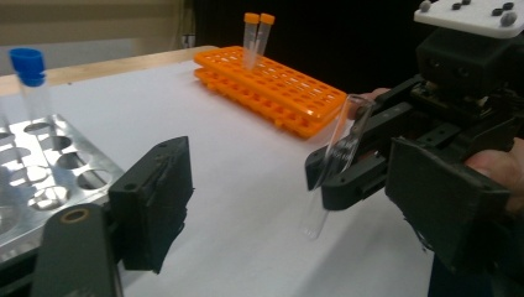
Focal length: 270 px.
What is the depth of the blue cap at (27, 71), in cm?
16.3
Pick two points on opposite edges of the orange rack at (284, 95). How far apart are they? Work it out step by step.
Real size: about 24.2 cm
Edge pixels: (196, 57), (333, 119)
Size in the image = sqrt((333 - 196)^2 + (119 - 57)^2) = 150 px
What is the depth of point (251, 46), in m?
0.417
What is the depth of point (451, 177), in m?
0.070
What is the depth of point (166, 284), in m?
0.195
